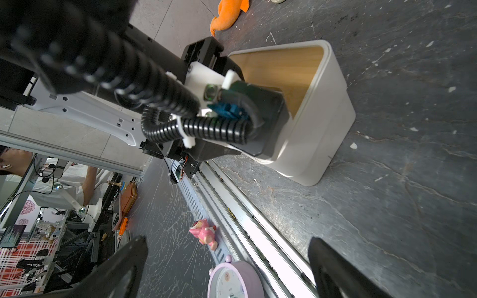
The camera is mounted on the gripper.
After going 9 centimeters forward, am I still short of the pink figurine? True or false?
True.
Could you tell me the side and height adjustment to line the gripper up with the lilac clock?
Shift it 0.2 centimeters right and 18.6 centimeters down.
How far is the lilac clock beyond where the jaws currently end, along the gripper axis?
About 7.7 centimeters, forward only.
Report the distance the tan wood lid lies ahead of the fingertips along the gripper's heading.
14.2 centimeters more.
How far to the side of the end effector does the pink figurine lie?
Something like 5.2 centimeters left.
Which way is the tan wood lid, left or right of the gripper jaws?
Looks like right.
Up-down offset from the TCP line to the tan wood lid, per the wrist camera?
A correction of 8.0 centimeters up.
